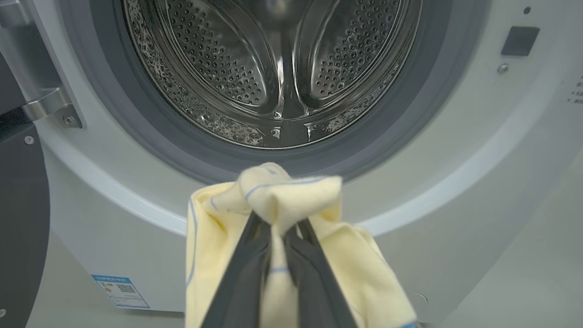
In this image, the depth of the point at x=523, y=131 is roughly 25 cm.
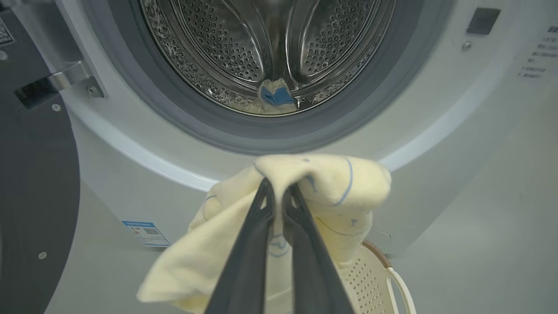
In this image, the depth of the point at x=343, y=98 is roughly 29 cm.
